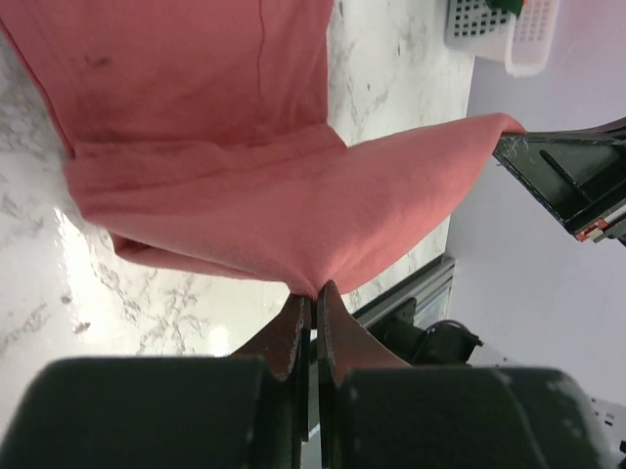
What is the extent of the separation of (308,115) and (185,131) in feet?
0.43

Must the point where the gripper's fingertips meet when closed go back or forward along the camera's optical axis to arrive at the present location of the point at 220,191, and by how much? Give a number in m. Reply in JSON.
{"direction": "forward", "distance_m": 0.128}

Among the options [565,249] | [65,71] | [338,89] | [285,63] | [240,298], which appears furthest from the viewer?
[565,249]

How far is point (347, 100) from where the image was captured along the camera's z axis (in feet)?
1.41

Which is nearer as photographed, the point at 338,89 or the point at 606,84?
the point at 338,89

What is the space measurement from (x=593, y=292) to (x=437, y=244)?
301mm

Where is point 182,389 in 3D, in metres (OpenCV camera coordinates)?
(-0.012, 0.013, 0.032)

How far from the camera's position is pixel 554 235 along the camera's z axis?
739 millimetres

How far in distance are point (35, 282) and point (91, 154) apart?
0.09 meters

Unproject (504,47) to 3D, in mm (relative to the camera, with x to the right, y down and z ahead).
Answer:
(245, -250, 502)

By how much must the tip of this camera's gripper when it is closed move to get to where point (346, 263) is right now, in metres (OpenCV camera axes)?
(0.013, -0.008, 0.005)

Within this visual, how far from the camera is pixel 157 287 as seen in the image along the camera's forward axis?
0.997ft

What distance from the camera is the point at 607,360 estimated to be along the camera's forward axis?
73.6 centimetres

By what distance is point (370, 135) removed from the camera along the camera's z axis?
483 millimetres

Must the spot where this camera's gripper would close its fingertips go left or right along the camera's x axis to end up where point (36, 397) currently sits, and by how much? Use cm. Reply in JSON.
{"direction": "left", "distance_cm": 2.2}

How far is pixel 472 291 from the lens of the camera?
2.863 feet

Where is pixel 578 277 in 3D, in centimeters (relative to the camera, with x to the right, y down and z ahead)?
(50.0, 7.9, 73.0)

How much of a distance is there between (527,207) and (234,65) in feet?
2.19

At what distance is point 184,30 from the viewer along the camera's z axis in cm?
25.8

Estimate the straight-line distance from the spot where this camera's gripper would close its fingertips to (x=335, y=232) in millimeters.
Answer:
22

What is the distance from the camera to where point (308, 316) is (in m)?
0.10

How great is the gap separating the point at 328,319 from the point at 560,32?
0.79m

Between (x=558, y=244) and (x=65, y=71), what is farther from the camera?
(x=558, y=244)

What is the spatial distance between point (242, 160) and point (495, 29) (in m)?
0.42

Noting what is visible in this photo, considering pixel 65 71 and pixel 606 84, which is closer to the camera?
pixel 65 71

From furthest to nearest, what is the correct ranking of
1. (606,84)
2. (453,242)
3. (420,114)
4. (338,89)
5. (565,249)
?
(453,242)
(565,249)
(606,84)
(420,114)
(338,89)

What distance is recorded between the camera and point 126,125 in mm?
246
